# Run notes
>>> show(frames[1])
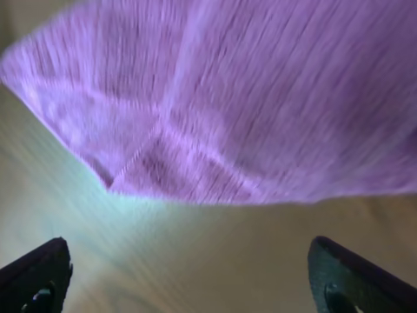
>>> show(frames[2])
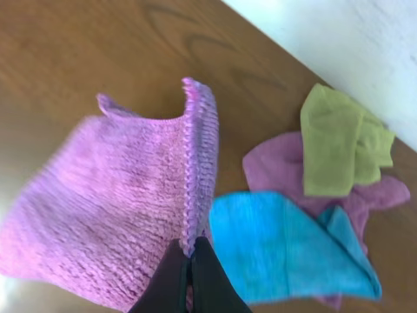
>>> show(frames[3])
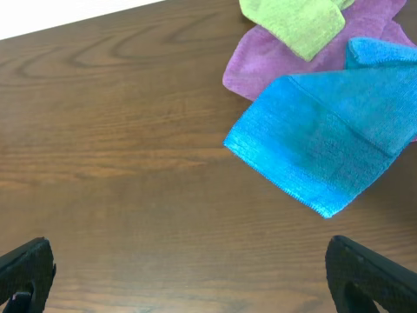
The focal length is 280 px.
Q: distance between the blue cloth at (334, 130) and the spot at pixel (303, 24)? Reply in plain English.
The distance from the blue cloth at (334, 130) to the spot at pixel (303, 24) is 163 millimetres.
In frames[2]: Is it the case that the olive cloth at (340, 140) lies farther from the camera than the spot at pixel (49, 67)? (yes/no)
yes
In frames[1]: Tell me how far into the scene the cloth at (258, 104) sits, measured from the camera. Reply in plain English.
The cloth at (258, 104) appears at a camera distance of 160 millimetres.
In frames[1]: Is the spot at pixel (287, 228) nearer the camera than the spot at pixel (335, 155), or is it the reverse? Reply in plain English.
Comparing the spot at pixel (287, 228) with the spot at pixel (335, 155), the nearer to the camera is the spot at pixel (335, 155).
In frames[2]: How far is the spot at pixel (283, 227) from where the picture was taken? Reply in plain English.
The distance between the camera and the spot at pixel (283, 227) comes out to 474 millimetres.
